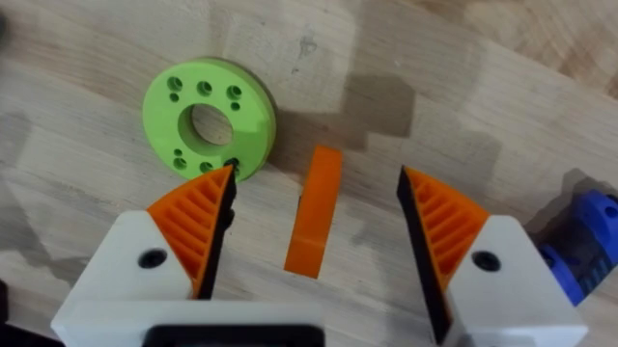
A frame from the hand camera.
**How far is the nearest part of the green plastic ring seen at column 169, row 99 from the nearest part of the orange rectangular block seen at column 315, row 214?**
2.8 centimetres

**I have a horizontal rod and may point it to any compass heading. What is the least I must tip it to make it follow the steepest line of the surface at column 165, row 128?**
2 degrees

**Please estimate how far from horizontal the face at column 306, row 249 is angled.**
27 degrees

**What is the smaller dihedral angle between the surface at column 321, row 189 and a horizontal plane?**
68 degrees

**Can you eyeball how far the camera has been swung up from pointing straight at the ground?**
29 degrees

